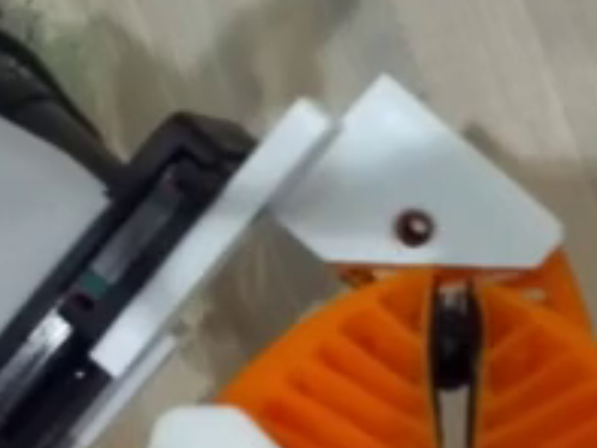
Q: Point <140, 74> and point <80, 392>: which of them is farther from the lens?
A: point <140, 74>
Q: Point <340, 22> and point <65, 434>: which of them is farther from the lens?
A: point <340, 22>
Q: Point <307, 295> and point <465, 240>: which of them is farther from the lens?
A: point <307, 295>
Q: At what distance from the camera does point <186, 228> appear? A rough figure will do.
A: approx. 9 inches
